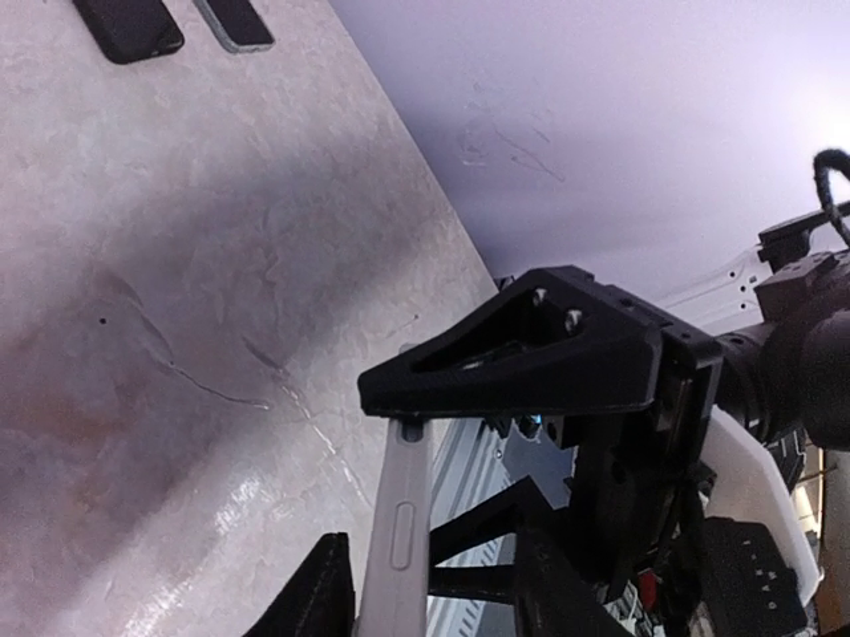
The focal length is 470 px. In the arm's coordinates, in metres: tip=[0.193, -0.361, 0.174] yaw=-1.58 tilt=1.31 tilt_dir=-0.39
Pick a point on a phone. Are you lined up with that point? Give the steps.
Phone: at (396, 544)
Going straight down, the gripper lands at: (144, 561)
Gap right in the image ≈ -0.019 m, after correcting for the viewing angle (in raw pixels, the point is right of the landing spot)
Gap up in the image ≈ -0.002 m
Image right, in the arm's axes = (cos(yaw), sin(yaw)) = (cos(-1.58), sin(-1.58)) = (-0.009, -1.000)
Image up, in the arm's axes = (-sin(yaw), cos(yaw)) = (1.000, -0.009)
Move = gap right × image right + gap up × image up = -0.019 × (-0.009, -1.000) + (-0.002) × (1.000, -0.009) = (-0.002, 0.019) m
Target = tip + move = (0.193, -0.361) + (-0.002, 0.019) = (0.191, -0.342) m
Distance to move = √((-0.002)² + 0.019²) = 0.019 m
Lined up (within 0.02 m)? 0.019 < 0.02, so yes
